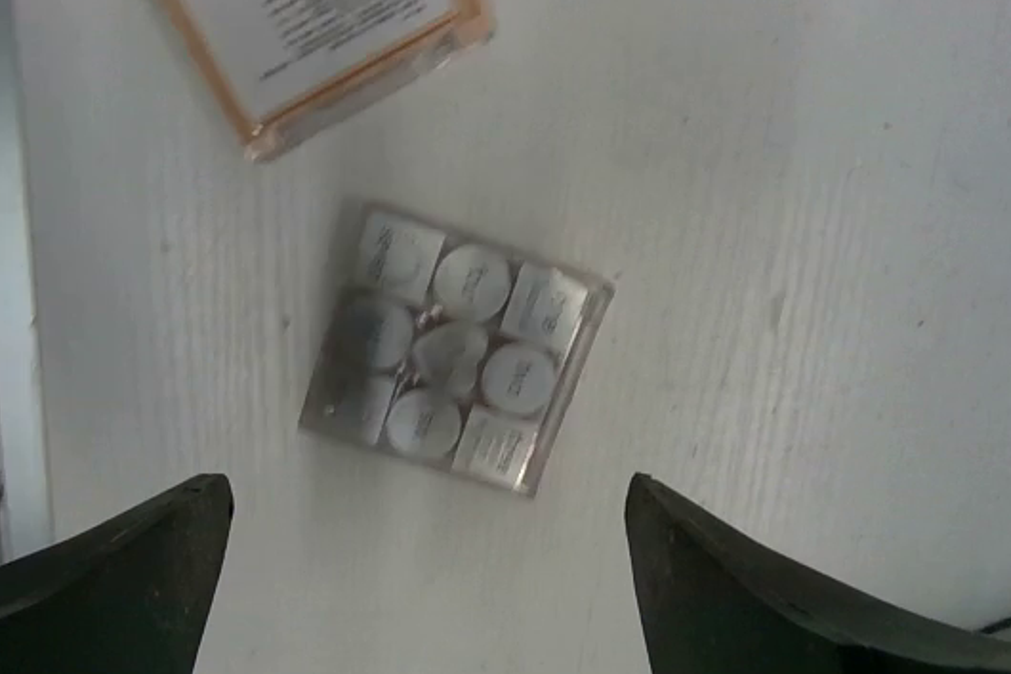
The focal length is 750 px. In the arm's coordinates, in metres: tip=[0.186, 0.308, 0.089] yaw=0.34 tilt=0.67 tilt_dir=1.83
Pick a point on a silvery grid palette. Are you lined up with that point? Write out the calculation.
Silvery grid palette: pixel (454, 350)
Spot straight below the gripper: (420, 417)
Gap right in the image ≈ 0.010 m
Gap up in the image ≈ 0.020 m
Image right, in the arm's axes = (cos(yaw), sin(yaw)) = (cos(0.34), sin(0.34)) = (0.943, 0.333)
Image up, in the arm's axes = (-sin(yaw), cos(yaw)) = (-0.333, 0.943)
Move = gap right × image right + gap up × image up = 0.010 × (0.943, 0.333) + 0.020 × (-0.333, 0.943) = (0.003, 0.022) m
New position = tip + move = (0.186, 0.308) + (0.003, 0.022) = (0.189, 0.330) m
Distance to move = √(0.003² + 0.022²) = 0.022 m
Lined up (within 0.02 m)? 0.022 ≥ 0.02, so no
